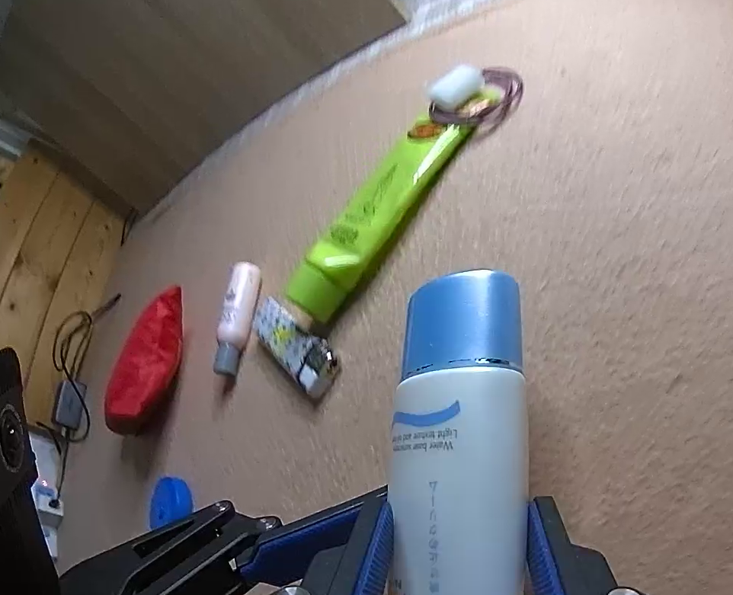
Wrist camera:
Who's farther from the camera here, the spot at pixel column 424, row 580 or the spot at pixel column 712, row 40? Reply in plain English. In terms of distance to the camera, between the spot at pixel column 424, row 580 and the spot at pixel column 712, row 40 the larger belongs to the spot at pixel column 712, row 40.
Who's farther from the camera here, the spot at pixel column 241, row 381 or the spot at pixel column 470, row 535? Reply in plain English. In terms of distance to the camera, between the spot at pixel column 241, row 381 and the spot at pixel column 470, row 535 the larger belongs to the spot at pixel column 241, row 381.
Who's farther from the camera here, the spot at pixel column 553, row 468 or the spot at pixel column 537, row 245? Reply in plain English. In terms of distance to the camera, between the spot at pixel column 553, row 468 and the spot at pixel column 537, row 245 the larger belongs to the spot at pixel column 537, row 245.
